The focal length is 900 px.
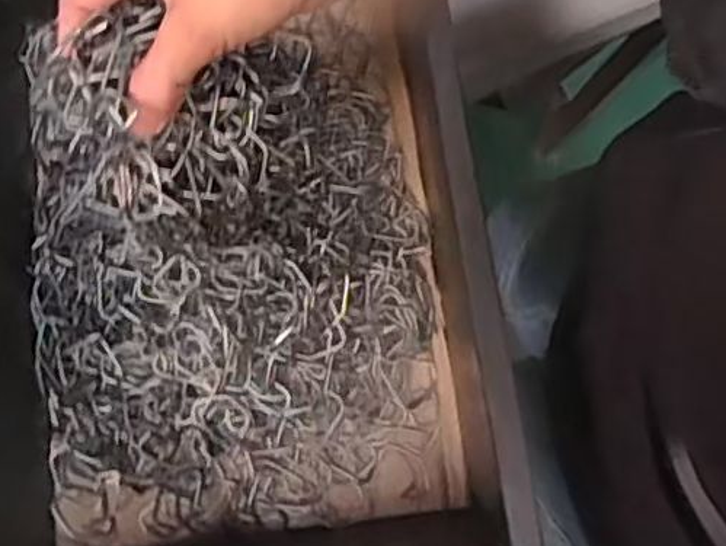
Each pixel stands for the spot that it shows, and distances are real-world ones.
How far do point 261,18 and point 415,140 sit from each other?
189 mm

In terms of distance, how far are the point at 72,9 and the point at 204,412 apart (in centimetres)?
22.0

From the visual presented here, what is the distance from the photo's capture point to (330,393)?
1.588 feet

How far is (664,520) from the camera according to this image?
15.43 inches

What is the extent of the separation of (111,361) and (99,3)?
19.2 cm

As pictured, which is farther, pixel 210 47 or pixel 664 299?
pixel 664 299

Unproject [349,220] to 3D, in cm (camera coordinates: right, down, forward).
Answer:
(-0.8, -2.9, 48.8)

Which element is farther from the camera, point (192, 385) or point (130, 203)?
point (192, 385)

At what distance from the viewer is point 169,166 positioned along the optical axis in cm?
36.3

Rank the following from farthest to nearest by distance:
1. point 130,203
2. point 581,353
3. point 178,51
point 581,353 > point 130,203 > point 178,51

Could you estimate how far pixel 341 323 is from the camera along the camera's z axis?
1.576 feet

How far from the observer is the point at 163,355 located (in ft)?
1.516

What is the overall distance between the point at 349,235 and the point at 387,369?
74 mm

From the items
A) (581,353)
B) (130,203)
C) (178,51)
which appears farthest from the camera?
(581,353)

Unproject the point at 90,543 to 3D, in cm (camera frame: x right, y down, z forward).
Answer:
(-14.1, 13.8, 47.9)

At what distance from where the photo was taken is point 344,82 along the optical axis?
506 millimetres

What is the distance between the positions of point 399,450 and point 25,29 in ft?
1.044

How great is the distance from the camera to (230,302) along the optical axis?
45.5 cm

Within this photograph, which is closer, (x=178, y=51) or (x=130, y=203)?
(x=178, y=51)

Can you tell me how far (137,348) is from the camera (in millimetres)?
458

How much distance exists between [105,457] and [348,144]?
211 millimetres

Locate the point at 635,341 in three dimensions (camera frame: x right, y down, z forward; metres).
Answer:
(0.119, 0.029, 0.410)

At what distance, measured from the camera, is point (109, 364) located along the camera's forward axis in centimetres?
46.2
